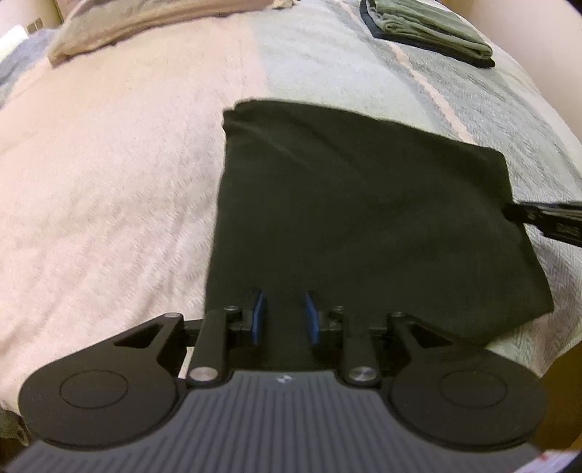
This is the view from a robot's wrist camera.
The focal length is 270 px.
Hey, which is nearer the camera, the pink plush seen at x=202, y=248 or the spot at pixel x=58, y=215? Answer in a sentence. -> I can't see the pink plush here.
If I'm looking through this camera, how far away is the spot at pixel x=417, y=182? I need it in centimetres. Tell me briefly. -> 21.8cm, roughly.
Roughly how far is the spot at pixel x=286, y=451 from the spot at pixel x=182, y=119 in the actual scene? I need it in centimetres. Tell me briefly. -> About 36.0cm apart.
Give me the range from the camera to the black pants seen at x=360, y=215. I need it in centimetres. Answer in a sentence. -> It's 19.5cm away.
